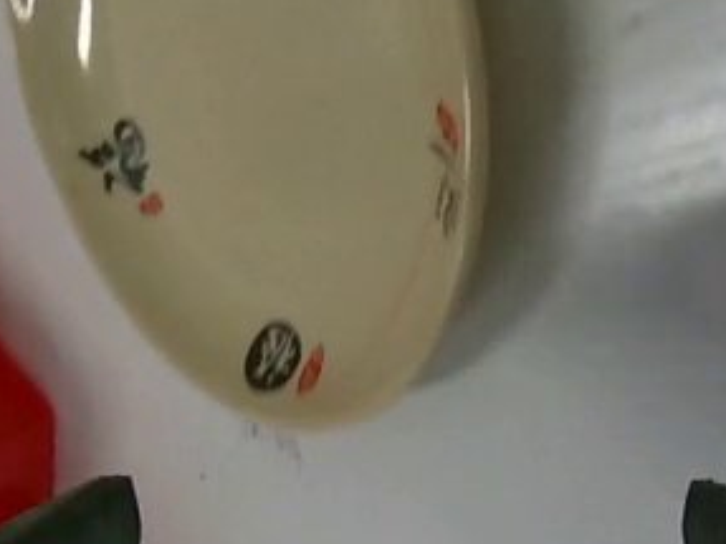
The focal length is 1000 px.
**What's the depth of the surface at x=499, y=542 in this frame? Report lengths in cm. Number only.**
20.5

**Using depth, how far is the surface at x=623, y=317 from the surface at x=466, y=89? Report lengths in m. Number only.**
0.046

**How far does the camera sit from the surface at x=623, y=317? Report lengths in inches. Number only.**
6.5

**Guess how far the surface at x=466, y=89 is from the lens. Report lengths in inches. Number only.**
6.5

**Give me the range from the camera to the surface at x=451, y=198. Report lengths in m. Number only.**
0.175

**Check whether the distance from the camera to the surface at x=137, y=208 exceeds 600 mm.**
No

